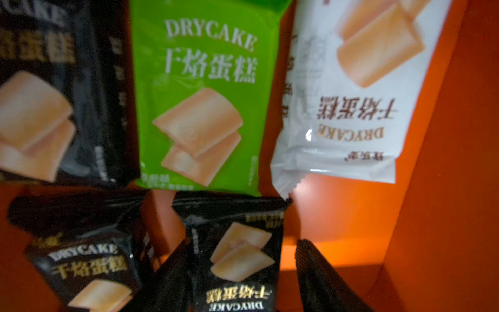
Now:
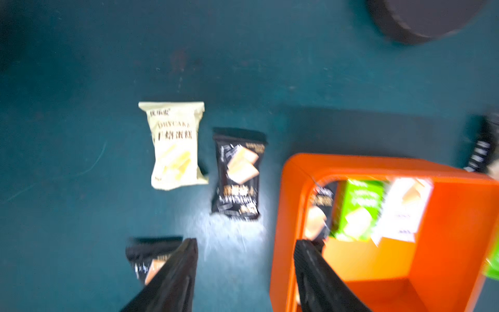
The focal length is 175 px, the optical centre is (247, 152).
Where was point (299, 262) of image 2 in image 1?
on the gripper
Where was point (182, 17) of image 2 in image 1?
out of view
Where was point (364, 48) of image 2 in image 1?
out of view
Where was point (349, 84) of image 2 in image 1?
out of view
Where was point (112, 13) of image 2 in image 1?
out of view
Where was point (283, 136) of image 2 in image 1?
out of view
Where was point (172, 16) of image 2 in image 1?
out of view
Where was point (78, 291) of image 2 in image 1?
out of view
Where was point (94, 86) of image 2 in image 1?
out of view
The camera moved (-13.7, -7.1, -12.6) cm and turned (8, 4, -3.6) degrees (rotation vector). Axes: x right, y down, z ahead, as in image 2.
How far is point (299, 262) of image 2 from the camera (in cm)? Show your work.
Match in image 1: it moves with the camera, so can't triangulate
Depth by eye: about 9.0 cm
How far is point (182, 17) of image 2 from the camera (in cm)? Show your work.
Match in image 1: out of view, so can't triangulate
Depth by eye: about 14.5 cm
